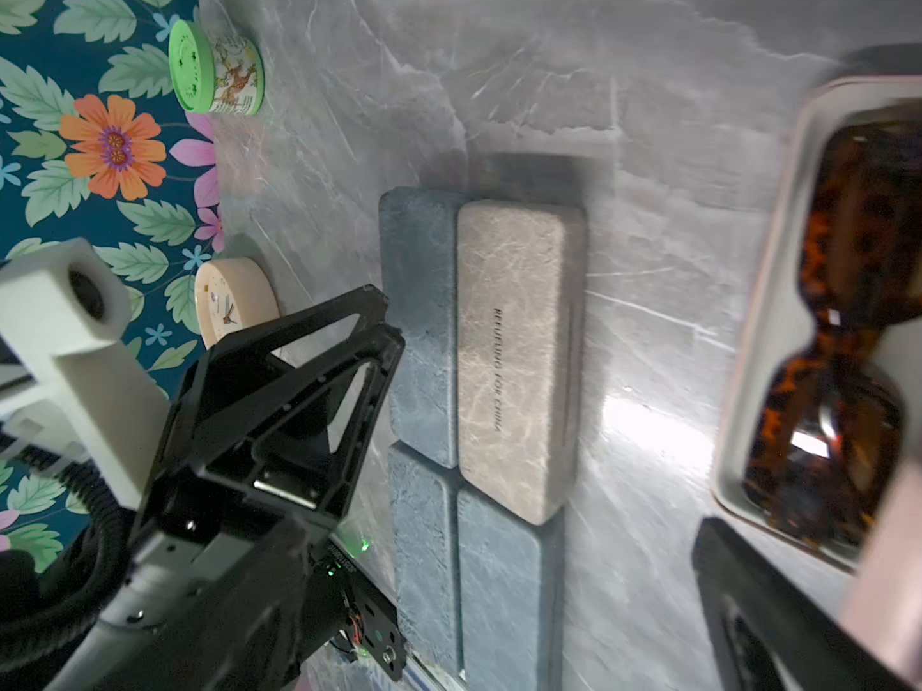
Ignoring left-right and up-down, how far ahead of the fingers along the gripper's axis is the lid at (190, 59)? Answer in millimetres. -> 340 mm
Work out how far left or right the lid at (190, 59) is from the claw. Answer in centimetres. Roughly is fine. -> 25 cm left
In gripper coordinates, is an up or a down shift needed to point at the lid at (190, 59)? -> up
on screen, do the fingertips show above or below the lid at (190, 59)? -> below
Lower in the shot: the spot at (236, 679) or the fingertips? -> the spot at (236, 679)
